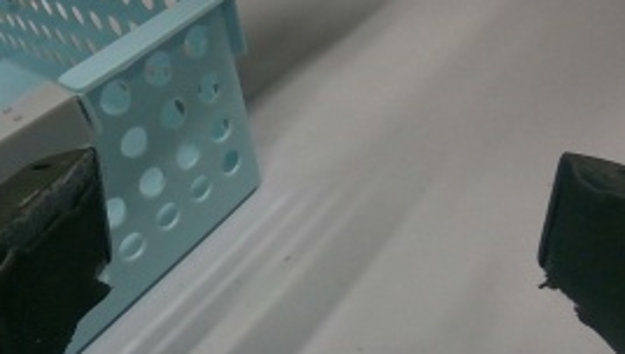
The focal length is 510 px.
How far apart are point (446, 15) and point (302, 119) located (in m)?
0.12

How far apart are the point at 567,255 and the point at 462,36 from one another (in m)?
0.21

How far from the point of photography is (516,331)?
141 mm

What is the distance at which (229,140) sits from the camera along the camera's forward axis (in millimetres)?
176

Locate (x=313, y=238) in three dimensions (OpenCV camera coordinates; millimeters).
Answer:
(0, 22, 178)

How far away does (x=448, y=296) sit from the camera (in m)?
0.15

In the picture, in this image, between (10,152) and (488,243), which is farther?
(488,243)

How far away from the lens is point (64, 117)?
0.11m

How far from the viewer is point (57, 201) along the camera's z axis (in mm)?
78

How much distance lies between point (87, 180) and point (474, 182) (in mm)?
141

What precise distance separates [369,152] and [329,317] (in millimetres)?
79

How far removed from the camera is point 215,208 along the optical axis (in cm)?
18.3

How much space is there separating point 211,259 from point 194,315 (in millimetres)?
23

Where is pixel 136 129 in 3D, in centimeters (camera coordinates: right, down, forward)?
(-5.0, -1.4, 14.2)

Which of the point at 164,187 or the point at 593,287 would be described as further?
the point at 164,187

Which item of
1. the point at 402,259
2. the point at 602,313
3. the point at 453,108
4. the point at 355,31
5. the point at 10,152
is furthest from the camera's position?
the point at 355,31

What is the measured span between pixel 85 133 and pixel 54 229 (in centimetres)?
4.6

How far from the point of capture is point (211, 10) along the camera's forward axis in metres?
0.14

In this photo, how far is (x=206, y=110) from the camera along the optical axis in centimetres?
16.2

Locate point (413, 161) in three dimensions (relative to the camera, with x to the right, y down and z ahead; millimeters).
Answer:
(40, -6, 201)

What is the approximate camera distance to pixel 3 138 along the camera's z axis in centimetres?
10.1

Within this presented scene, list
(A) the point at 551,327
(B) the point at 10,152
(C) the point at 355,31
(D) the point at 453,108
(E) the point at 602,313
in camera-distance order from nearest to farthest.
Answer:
(E) the point at 602,313 → (B) the point at 10,152 → (A) the point at 551,327 → (D) the point at 453,108 → (C) the point at 355,31

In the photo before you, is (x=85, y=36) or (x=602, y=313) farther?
(x=85, y=36)
